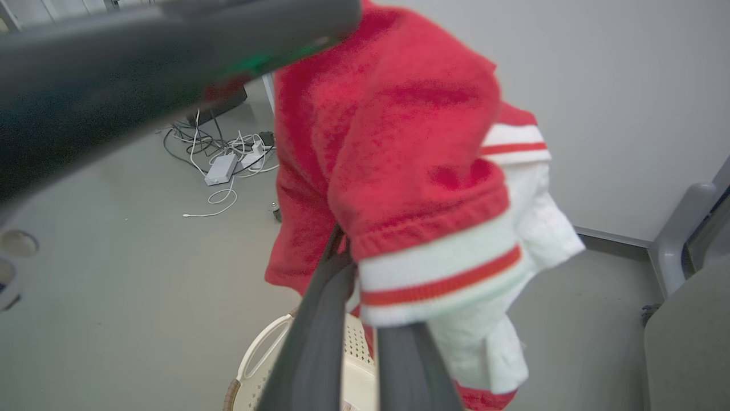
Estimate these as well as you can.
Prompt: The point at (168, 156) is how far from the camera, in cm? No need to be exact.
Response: 143 cm

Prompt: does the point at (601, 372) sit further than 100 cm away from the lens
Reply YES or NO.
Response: NO

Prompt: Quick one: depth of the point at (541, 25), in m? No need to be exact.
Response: 0.46 m

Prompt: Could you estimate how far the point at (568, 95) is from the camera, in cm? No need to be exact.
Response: 50 cm

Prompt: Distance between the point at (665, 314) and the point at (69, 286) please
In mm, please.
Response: 1409 mm

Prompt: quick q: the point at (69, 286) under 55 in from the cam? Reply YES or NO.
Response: YES

